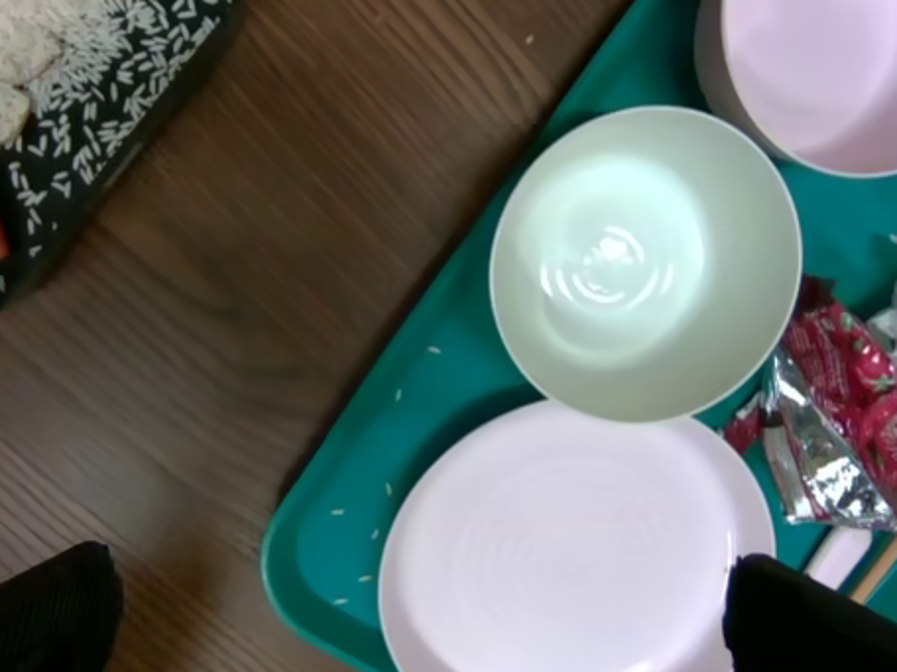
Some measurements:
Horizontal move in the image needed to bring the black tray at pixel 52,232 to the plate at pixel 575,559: right.
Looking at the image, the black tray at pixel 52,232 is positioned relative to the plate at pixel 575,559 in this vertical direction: up.
